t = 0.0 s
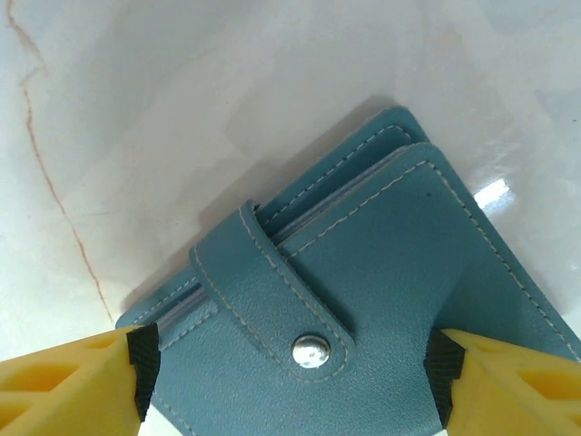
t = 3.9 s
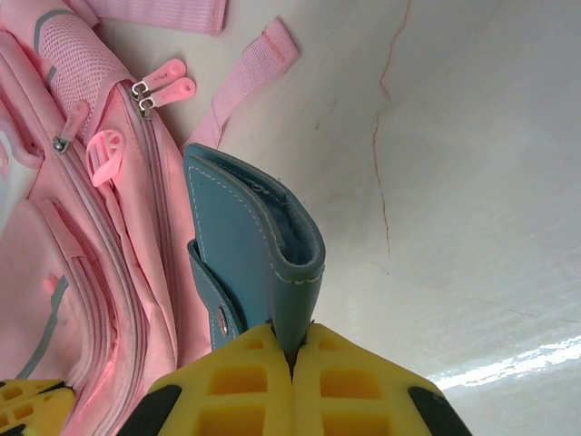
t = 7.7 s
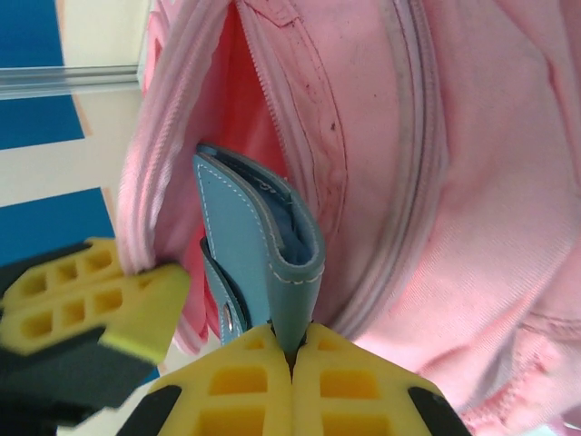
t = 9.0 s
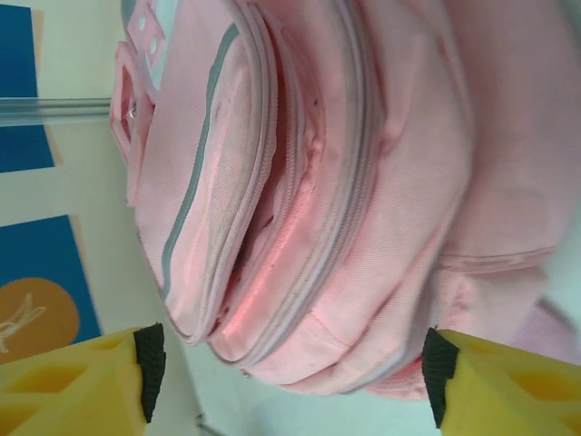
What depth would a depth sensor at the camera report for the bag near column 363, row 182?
Somewhere near 14 centimetres.
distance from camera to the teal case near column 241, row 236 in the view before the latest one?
I'd estimate 10 centimetres.
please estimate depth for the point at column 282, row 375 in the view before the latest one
I'd estimate 7 centimetres.
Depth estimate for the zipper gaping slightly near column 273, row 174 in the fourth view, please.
Somewhere near 16 centimetres.
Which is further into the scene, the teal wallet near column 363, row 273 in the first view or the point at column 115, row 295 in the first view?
The farther one is the point at column 115, row 295 in the first view.
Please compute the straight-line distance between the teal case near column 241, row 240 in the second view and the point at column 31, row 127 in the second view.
The distance is about 26 centimetres.
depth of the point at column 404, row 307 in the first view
Maybe 9 centimetres.
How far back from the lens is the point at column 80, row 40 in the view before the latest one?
About 65 centimetres from the camera.
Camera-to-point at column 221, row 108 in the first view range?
9 centimetres.
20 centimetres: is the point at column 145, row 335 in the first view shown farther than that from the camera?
no
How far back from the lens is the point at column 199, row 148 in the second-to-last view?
The point at column 199, row 148 in the second-to-last view sits about 12 centimetres away.
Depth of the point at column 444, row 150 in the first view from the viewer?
I'd say 8 centimetres.
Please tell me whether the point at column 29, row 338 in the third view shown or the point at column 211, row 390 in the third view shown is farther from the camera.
The point at column 29, row 338 in the third view shown, it's more distant.
